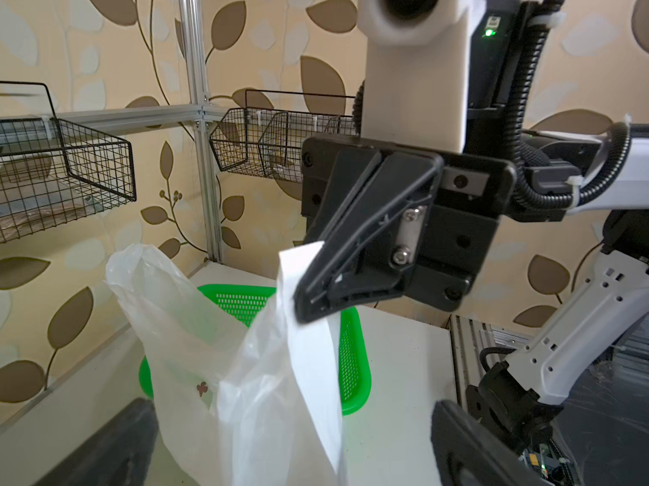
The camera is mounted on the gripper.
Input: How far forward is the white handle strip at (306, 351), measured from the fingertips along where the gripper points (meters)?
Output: 0.018 meters
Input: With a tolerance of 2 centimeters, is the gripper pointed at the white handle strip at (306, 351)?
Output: yes
